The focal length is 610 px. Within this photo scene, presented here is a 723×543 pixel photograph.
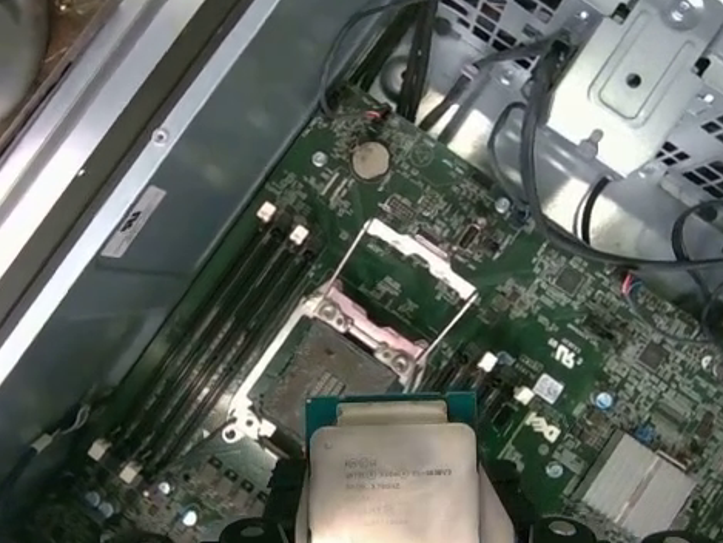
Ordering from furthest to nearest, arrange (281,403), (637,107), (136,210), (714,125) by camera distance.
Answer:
(281,403) → (714,125) → (637,107) → (136,210)

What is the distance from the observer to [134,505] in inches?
12.72

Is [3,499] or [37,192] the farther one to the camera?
[37,192]

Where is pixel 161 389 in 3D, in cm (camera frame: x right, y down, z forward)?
(-10.6, 6.2, 32.4)

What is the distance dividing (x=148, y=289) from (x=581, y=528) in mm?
219

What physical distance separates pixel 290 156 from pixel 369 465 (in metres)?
0.208

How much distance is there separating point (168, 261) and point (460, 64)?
0.197 metres

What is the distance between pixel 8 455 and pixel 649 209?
33.9 cm

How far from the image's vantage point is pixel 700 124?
0.275 m

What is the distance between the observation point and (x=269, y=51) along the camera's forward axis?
8.41 inches

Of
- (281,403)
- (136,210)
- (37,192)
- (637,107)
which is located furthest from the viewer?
(37,192)

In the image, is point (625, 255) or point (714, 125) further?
point (625, 255)

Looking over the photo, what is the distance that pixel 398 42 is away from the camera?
344 mm

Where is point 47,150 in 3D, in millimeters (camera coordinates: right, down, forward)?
(-185, -71, 354)

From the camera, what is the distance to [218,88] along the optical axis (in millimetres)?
183

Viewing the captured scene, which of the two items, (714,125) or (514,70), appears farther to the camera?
(514,70)

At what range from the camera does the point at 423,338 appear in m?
0.324

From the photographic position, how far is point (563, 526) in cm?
11.4

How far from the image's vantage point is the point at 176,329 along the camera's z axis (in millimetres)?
325

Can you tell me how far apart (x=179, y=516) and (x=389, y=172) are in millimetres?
211

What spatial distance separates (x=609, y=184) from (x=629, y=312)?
72 mm

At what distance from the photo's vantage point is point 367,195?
0.327 metres

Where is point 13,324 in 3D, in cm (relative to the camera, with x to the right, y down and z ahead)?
(-10.2, 1.5, 17.8)
